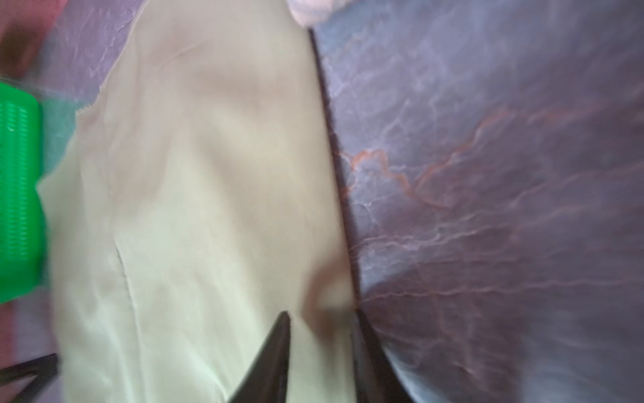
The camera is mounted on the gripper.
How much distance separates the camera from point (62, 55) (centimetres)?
about 33 cm
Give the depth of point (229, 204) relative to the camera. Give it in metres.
about 0.13 m
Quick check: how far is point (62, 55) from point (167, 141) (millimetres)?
about 346 mm
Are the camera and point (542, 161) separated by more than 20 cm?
no
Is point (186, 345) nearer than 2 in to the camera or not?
no
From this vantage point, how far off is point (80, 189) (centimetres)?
about 27 cm
